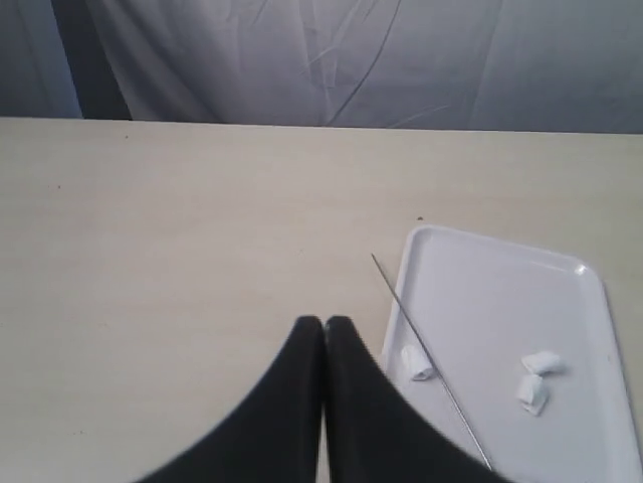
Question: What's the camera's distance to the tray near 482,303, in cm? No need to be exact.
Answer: It's 48 centimeters away.

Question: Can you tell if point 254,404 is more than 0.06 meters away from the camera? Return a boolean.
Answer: true

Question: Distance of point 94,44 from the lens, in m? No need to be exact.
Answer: It's roughly 0.90 meters from the lens.

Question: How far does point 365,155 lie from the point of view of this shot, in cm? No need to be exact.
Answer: Approximately 67 centimeters.

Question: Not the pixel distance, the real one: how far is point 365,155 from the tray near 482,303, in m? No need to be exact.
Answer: 0.27 meters or so.

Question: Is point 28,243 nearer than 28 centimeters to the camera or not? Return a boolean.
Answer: false

